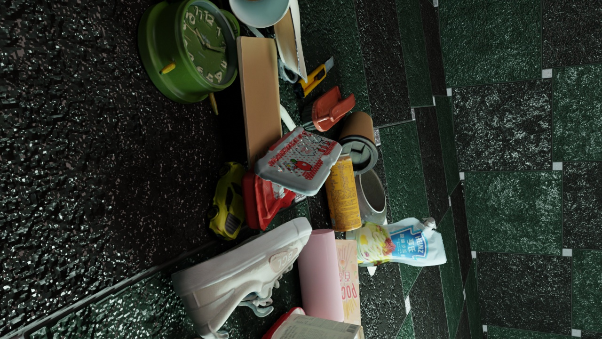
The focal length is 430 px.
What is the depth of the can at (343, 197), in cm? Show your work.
Opposite edges: (339, 155), (351, 230)
True size across the view ≈ 14.6 cm
Size in the image = √((351 - 339)² + (230 - 155)²) = 76 px
Distance = focal length × true size / size in the image = 430 × 14.6 / 76 = 82.6 cm
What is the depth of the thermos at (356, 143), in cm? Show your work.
Opposite edges: (352, 112), (363, 173)
True size across the view ≈ 13.0 cm
Size in the image = √((363 - 352)² + (173 - 112)²) = 62 px
Distance = focal length × true size / size in the image = 430 × 13.0 / 62 = 90.2 cm
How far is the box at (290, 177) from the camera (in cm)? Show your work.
Opposite edges: (335, 141), (249, 227)
True size across the view ≈ 16.3 cm
Size in the image = √((335 - 249)² + (227 - 141)²) = 122 px
Distance = focal length × true size / size in the image = 430 × 16.3 / 122 = 57.5 cm
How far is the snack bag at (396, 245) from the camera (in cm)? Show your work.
Opposite edges: (346, 237), (442, 237)
True size across the view ≈ 19.5 cm
Size in the image = 442 - 346 = 96 px
Distance = focal length × true size / size in the image = 430 × 19.5 / 96 = 87.3 cm
